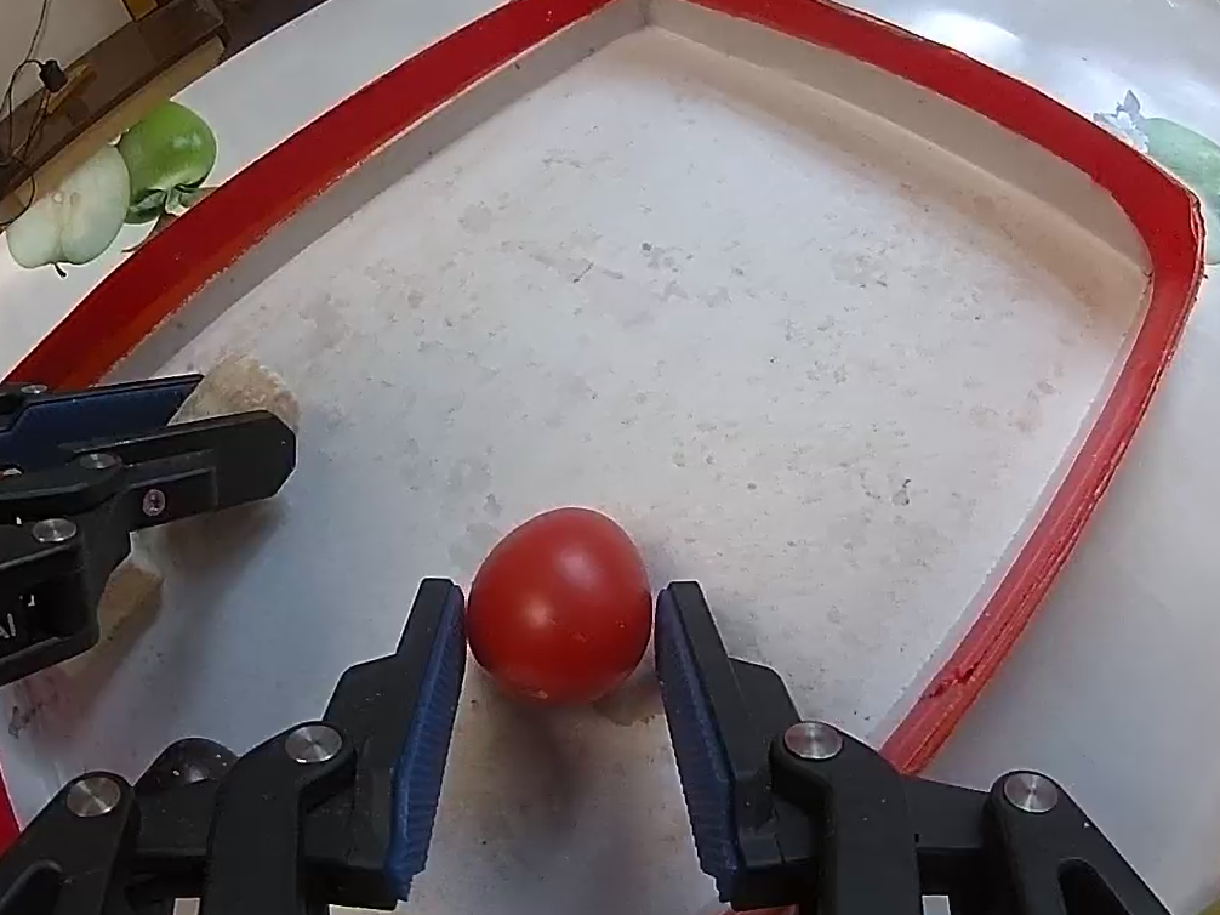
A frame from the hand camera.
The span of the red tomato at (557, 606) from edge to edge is 2.9 cm.
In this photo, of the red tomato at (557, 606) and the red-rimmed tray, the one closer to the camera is the red tomato.
